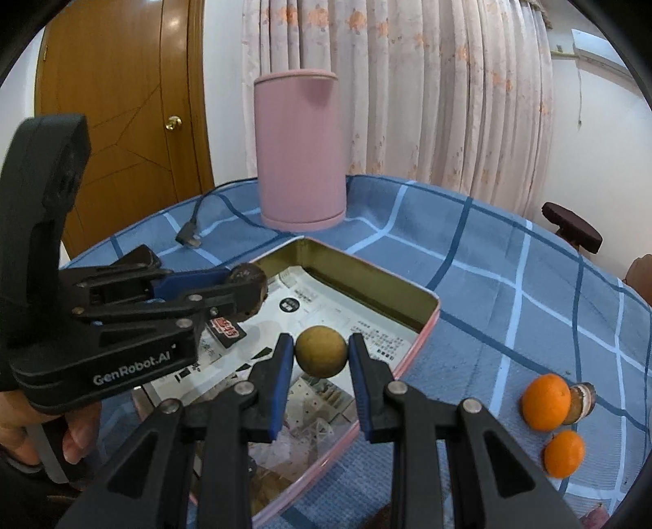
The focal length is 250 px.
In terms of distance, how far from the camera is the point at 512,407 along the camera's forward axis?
133 millimetres

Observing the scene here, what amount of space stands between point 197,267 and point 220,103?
0.852m

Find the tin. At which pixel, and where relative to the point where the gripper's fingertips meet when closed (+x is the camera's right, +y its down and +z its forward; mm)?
[367,281], offset (43, -34, 93)

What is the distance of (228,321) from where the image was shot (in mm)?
209

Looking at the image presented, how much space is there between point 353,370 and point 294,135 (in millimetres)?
285

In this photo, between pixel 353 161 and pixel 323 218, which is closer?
pixel 323 218

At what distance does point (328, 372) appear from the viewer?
0.112 meters

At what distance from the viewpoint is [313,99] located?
248 millimetres

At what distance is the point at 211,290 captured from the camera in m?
0.126

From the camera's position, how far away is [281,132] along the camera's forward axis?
0.911 ft

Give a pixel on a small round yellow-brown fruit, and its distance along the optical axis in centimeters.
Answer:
(321, 351), 11.1 centimeters

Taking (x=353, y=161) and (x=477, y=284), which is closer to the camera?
(x=477, y=284)

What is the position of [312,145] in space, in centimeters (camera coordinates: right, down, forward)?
(-0.7, -17.1, 28.7)

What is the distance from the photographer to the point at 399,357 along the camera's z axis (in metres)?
0.182

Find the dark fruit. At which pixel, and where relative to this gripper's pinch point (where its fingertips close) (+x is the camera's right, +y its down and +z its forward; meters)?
[260, 279], offset (-0.038, -0.036, 0.028)

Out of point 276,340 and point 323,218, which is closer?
point 276,340

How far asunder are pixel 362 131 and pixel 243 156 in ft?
1.603

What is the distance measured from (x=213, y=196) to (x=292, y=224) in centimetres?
18.7

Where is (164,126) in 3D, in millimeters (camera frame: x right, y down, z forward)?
(-612, -602, 709)

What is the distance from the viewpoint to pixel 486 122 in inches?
40.07
